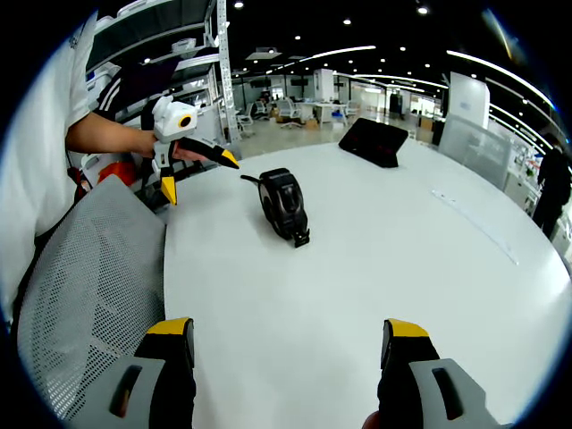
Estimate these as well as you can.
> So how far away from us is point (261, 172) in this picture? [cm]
49.0 cm.
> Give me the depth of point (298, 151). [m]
0.605 m.
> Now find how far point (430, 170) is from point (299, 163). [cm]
43.9 cm.
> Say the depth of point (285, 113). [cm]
429.5 cm.
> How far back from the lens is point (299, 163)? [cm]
52.0 cm.
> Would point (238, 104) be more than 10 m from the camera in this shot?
No.
